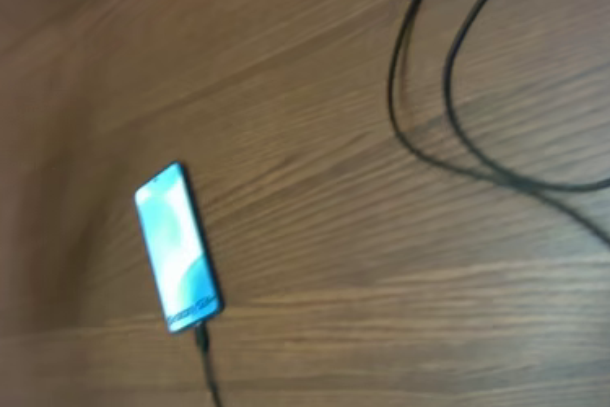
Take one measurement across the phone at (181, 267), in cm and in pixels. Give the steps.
Actual span ≈ 15.6 cm
Edge pixels: (157, 175), (197, 323)
Span in pixels = √((197 - 157)² + (323 - 175)²) = 153 px
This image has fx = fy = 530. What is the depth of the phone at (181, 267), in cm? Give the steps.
Distance = focal length × actual span / span in pixels = 530 × 15.6 / 153 = 54.0 cm
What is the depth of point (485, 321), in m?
0.379
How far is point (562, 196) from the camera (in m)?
0.354
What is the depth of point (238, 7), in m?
0.494
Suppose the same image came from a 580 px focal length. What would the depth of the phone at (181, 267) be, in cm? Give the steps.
Distance = focal length × actual span / span in pixels = 580 × 15.6 / 153 = 59.1 cm
